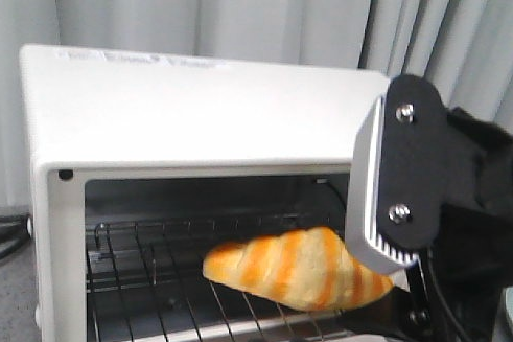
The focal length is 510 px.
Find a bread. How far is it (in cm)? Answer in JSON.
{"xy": [302, 269], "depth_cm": 39.1}
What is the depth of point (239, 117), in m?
0.38
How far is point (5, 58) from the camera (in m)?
0.50
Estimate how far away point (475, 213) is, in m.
0.21
